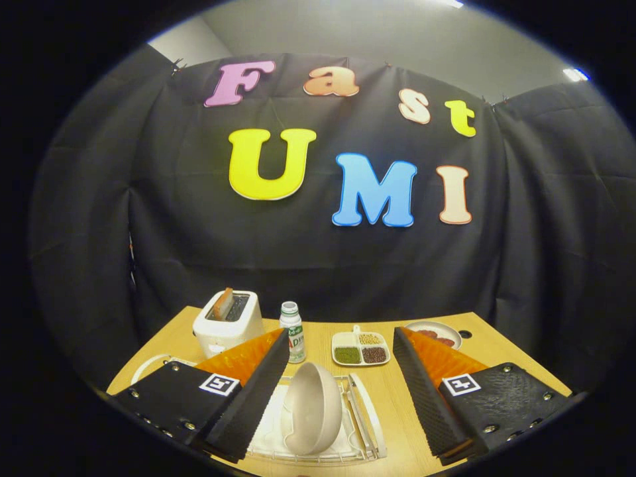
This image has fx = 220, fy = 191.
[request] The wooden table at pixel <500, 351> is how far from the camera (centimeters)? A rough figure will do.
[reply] Estimated at 39 centimeters.
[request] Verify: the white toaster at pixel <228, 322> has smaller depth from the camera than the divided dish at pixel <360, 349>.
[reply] Yes
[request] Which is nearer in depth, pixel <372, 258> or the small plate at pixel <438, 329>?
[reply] The small plate at pixel <438, 329>, I think.
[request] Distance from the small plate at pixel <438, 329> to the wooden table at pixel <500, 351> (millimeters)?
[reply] Straight line: 238 millimeters.
